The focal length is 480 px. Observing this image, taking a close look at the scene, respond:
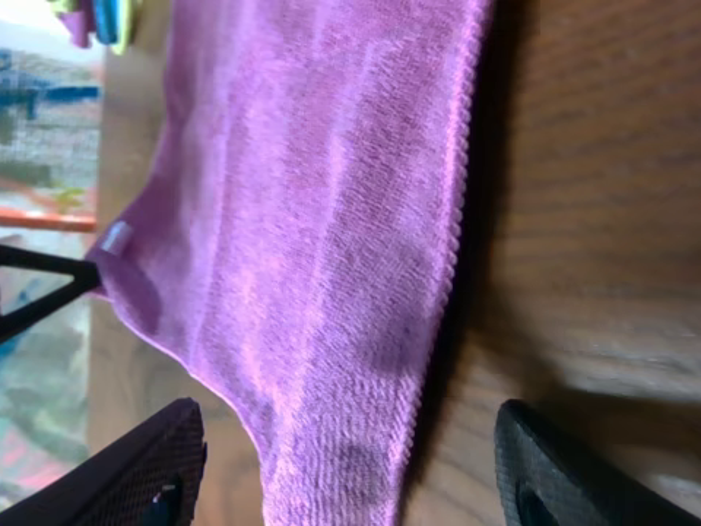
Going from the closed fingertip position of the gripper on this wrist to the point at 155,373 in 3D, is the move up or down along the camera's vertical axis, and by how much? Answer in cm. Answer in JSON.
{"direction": "down", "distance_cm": 5.4}

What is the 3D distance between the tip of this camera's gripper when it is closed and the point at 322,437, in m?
0.03

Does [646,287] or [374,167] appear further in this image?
[374,167]

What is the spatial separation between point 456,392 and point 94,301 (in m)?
0.90

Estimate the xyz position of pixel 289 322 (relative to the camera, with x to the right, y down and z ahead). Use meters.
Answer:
(-0.021, 0.021, 0.166)

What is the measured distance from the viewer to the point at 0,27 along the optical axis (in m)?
1.04

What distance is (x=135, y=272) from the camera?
30.4cm

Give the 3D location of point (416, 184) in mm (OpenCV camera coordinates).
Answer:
(16, -18, 111)

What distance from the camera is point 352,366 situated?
120 mm

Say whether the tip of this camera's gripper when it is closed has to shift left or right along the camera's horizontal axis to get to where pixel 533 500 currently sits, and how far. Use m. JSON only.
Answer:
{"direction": "right", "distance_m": 0.033}

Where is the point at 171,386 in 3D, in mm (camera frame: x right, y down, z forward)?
(-127, 88, 336)

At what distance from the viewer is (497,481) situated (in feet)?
0.31

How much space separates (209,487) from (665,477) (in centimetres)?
23.7

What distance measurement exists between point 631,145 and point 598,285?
0.074 ft

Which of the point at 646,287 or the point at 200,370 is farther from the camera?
the point at 200,370

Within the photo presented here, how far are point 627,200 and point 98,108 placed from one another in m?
1.30

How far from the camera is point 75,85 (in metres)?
1.12

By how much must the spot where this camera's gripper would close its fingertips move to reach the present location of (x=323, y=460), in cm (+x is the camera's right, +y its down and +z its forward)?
(-0.7, 1.7, 2.8)

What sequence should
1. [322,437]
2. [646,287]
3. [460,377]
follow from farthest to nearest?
1. [322,437]
2. [460,377]
3. [646,287]

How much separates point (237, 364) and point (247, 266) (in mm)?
42

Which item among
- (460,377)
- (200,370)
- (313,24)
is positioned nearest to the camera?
(460,377)

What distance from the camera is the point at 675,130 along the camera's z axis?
68 mm

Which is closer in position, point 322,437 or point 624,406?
point 624,406

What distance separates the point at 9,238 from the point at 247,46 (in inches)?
44.89

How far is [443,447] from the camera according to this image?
106mm

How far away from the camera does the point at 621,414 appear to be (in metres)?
0.07

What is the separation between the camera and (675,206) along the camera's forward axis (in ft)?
0.22
